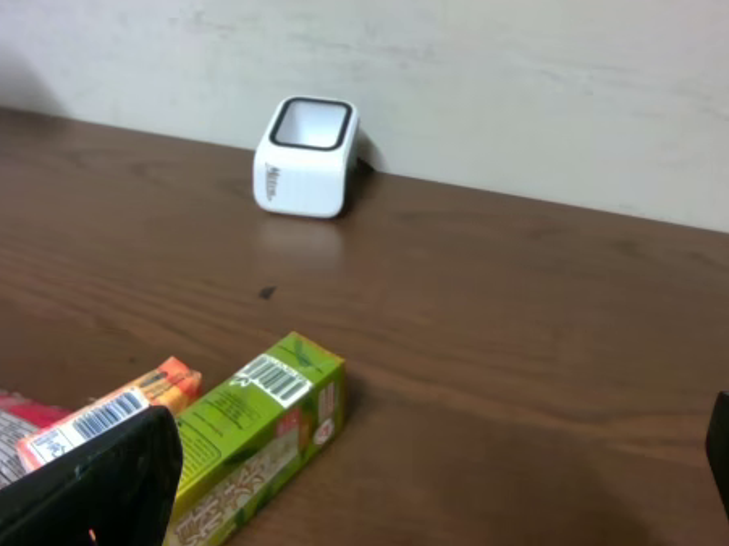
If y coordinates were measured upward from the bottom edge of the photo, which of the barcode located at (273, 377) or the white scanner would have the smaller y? The barcode
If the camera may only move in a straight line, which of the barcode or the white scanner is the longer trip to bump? The white scanner
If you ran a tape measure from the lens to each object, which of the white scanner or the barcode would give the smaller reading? The barcode
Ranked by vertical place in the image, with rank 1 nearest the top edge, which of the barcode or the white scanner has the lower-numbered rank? The white scanner
